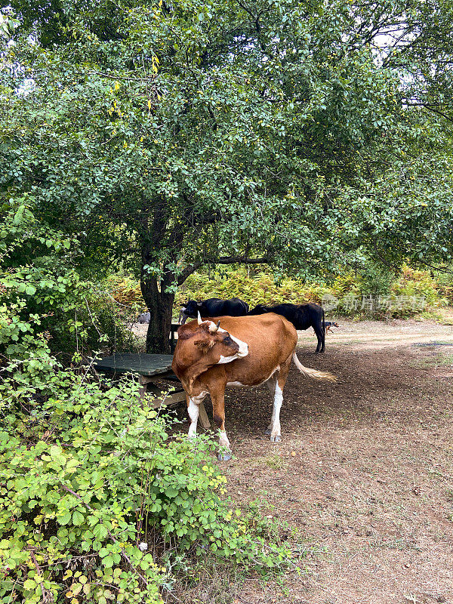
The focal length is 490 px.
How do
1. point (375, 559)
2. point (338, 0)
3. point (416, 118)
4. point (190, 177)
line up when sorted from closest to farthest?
point (375, 559) → point (190, 177) → point (338, 0) → point (416, 118)

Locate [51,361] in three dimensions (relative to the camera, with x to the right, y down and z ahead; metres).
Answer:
(-1.43, 0.48, 4.00)

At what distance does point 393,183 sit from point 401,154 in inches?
46.7

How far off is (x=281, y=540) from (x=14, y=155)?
15.8 feet

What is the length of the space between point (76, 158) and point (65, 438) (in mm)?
3496

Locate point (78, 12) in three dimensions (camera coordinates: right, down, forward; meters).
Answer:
(-2.38, -4.64, 7.85)

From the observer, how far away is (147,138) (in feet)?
19.3

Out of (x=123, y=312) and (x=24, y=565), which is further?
(x=123, y=312)

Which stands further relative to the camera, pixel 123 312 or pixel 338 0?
pixel 123 312

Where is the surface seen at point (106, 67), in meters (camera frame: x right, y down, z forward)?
(-1.84, -3.60, 7.53)

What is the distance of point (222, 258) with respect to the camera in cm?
941

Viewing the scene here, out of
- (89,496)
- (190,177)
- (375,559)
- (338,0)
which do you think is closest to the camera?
(89,496)

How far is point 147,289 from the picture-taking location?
9.88 meters

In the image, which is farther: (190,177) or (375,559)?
(190,177)

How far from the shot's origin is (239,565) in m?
3.57

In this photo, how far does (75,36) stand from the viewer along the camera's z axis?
778cm

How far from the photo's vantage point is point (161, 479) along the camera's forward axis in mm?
3293

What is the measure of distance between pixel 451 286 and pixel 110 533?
22.5 meters

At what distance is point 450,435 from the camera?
6555 millimetres

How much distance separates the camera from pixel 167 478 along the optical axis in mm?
3260

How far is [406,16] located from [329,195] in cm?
359

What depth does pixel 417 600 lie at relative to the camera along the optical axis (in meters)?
3.30

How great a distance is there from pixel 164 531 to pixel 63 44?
8219mm
